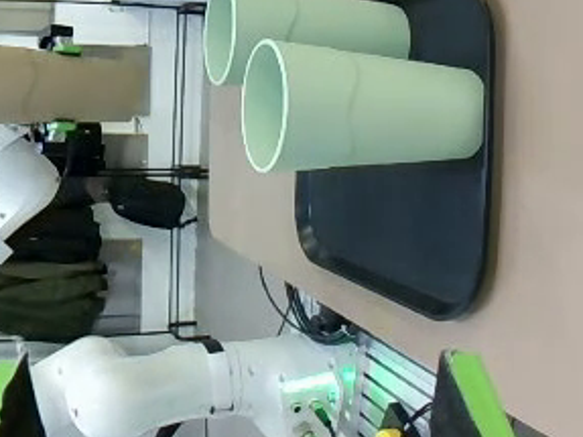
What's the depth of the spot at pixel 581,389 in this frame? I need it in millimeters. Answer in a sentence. The estimated depth of the spot at pixel 581,389 from the camera is 423mm.
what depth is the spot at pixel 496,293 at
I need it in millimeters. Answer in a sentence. The camera is separated from the spot at pixel 496,293 by 505mm.
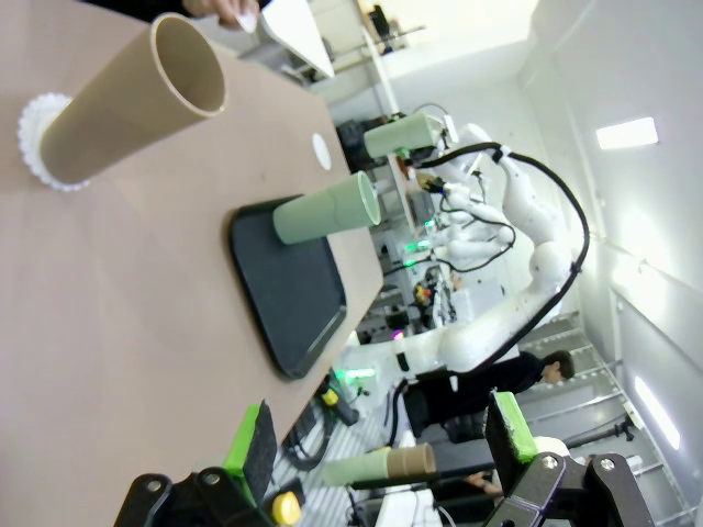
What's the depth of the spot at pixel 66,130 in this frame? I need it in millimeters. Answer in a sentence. The estimated depth of the spot at pixel 66,130 from the camera is 239mm.
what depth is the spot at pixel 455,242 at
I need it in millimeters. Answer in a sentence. The camera is separated from the spot at pixel 455,242 by 2535mm.
